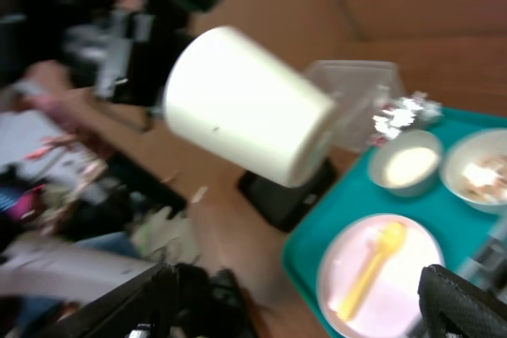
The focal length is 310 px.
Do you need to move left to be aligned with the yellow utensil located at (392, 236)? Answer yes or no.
no
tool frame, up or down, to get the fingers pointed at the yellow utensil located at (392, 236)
down
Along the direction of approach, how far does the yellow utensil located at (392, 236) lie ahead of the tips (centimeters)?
29.9 centimeters
